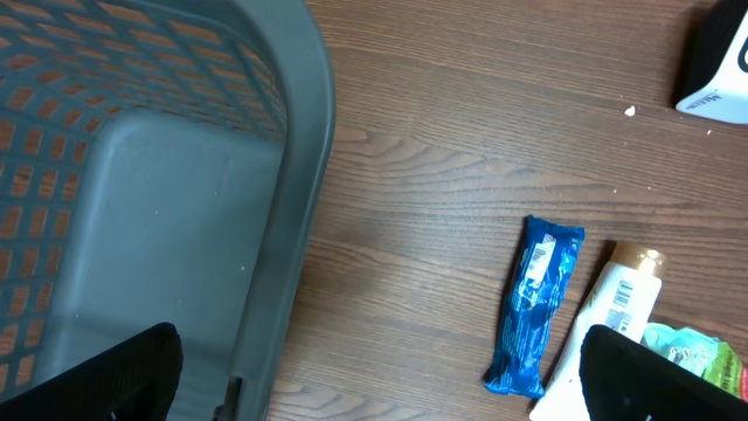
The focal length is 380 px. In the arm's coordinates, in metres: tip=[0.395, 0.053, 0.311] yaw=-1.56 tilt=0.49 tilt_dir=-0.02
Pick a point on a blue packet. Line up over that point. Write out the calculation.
Blue packet: at (544, 268)
Where the gripper would land: (368, 252)
Error right in the picture ≈ 0.177 m
Error up in the picture ≈ -0.012 m
Picture right, in the arm's axes = (cos(yaw), sin(yaw)) = (cos(-1.56), sin(-1.56)) = (0.011, -1.000)
Picture up, in the arm's axes = (-sin(yaw), cos(yaw)) = (1.000, 0.011)
Move = error right * picture right + error up * picture up = 0.177 * (0.011, -1.000) + (-0.012) * (1.000, 0.011) = (-0.010, -0.177) m
Target = tip + move = (0.395, 0.053) + (-0.010, -0.177) = (0.385, -0.124) m
Distance to move = sqrt((-0.010)^2 + (-0.177)^2) = 0.177 m
Lined up already (within 0.02 m)? 0.177 >= 0.02, so no
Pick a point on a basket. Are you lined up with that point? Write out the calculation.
Basket: at (123, 82)
Where the gripper would land: (368, 252)
Error right in the picture ≈ -0.208 m
Error up in the picture ≈ 0.147 m
Picture right, in the arm's axes = (cos(yaw), sin(yaw)) = (cos(-1.56), sin(-1.56)) = (0.011, -1.000)
Picture up, in the arm's axes = (-sin(yaw), cos(yaw)) = (1.000, 0.011)
Move = error right * picture right + error up * picture up = -0.208 * (0.011, -1.000) + 0.147 * (1.000, 0.011) = (0.145, 0.210) m
Target = tip + move = (0.395, 0.053) + (0.145, 0.210) = (0.540, 0.263) m
Distance to move = sqrt(0.145^2 + 0.210^2) = 0.255 m
Lined up (within 0.02 m)? 0.255 >= 0.02, so no
